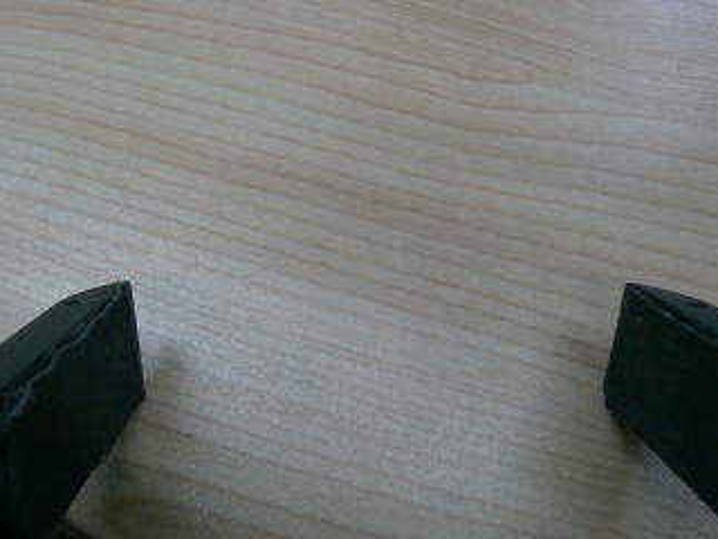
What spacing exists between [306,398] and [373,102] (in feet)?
0.259

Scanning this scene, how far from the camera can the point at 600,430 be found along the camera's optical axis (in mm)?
94

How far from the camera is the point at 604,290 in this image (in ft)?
0.353

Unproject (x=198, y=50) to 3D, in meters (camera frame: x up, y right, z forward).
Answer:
(0.062, -0.046, 0.135)

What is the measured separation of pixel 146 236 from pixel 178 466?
0.050 metres

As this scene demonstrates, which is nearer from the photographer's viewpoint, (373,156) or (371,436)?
(371,436)

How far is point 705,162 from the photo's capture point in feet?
0.411

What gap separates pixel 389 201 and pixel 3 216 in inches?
3.54

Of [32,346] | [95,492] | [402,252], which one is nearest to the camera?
[32,346]

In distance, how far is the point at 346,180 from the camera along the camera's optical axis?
0.117 m

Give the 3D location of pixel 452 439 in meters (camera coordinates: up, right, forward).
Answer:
(-0.032, 0.017, 0.092)

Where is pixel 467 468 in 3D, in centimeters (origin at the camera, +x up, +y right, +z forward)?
(-3.6, 2.0, 8.9)

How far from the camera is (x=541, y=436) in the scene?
0.093m

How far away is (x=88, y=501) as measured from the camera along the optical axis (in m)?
0.083

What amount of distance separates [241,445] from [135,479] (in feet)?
0.064

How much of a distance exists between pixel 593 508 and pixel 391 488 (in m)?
0.036

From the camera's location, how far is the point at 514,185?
0.119 m

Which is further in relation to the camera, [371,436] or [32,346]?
[371,436]

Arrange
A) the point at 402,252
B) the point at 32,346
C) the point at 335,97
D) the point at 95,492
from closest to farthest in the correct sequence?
the point at 32,346 → the point at 95,492 → the point at 402,252 → the point at 335,97

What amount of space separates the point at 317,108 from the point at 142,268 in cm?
6.0

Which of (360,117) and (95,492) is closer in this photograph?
(95,492)

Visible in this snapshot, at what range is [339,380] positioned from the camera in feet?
0.312

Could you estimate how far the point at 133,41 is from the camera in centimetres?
13.6
